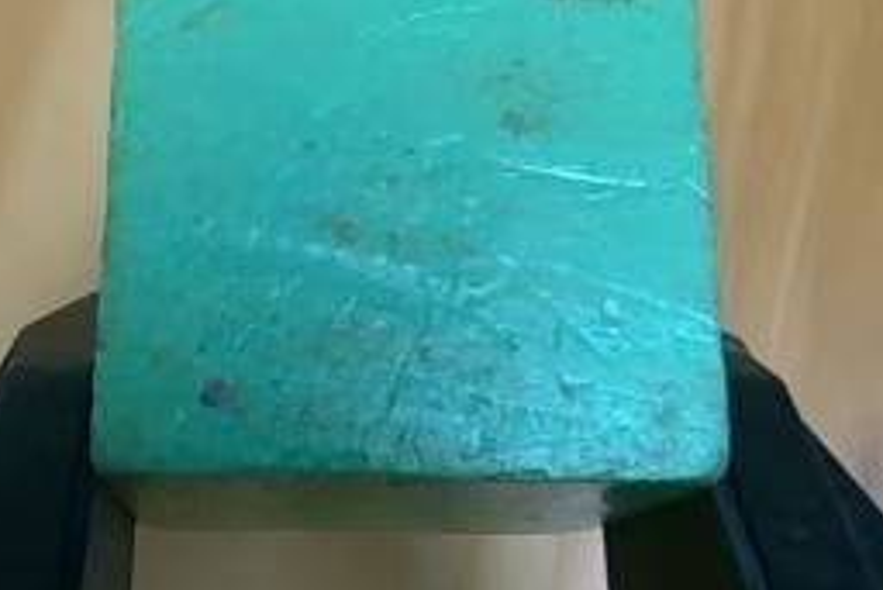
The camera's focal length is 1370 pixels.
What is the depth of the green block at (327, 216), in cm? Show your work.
Physical span ≈ 4.0 cm
Endpoints: (109, 211), (712, 226)
Span in the image = √((712 - 109)² + (226 - 211)²) = 603 px
Depth = focal length · physical span / span in the image = 1370 · 4.0 / 603 = 9.1 cm
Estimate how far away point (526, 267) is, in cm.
8.9
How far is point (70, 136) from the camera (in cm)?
20.6
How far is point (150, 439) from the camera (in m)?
0.09
